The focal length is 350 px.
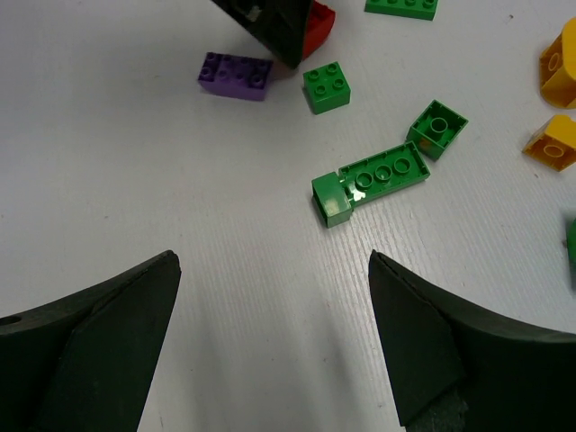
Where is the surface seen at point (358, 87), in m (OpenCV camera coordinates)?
(0.062, -0.119, 0.312)

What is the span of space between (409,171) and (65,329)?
0.256 metres

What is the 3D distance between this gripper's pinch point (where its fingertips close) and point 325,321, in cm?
13.3

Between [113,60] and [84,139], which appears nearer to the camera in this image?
[84,139]

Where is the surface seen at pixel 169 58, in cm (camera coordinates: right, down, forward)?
(-11.7, -16.0, 34.4)

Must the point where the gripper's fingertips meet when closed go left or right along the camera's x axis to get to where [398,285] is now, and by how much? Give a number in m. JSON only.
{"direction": "right", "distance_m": 0.041}

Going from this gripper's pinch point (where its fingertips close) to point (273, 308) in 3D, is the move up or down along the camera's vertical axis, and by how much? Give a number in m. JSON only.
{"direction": "down", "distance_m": 0.050}

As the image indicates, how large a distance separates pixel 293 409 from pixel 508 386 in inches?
8.74

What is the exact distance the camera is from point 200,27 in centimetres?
35.0

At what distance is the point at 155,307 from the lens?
0.405 ft

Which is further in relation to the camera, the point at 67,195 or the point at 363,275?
the point at 67,195

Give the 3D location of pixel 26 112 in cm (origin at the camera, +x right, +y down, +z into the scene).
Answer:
(-26.1, -10.8, 34.8)

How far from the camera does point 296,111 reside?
0.313 meters

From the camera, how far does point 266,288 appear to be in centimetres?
27.5

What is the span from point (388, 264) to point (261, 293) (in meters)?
0.162

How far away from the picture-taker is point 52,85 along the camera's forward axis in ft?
1.158

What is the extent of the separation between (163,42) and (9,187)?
202mm

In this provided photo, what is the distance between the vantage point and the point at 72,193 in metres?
0.317

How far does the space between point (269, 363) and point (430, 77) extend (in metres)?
0.273

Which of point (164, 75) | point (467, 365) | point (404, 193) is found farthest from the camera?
point (164, 75)

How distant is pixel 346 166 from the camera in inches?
10.98

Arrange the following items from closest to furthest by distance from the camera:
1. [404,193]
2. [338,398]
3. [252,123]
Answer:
[338,398] < [404,193] < [252,123]

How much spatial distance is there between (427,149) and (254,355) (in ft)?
0.688

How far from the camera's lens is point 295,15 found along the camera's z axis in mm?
260

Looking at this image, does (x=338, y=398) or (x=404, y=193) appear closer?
(x=338, y=398)

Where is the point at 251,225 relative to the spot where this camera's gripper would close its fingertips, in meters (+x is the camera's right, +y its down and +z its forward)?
(-0.024, -0.013, 0.140)

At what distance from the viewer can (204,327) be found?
0.893 feet
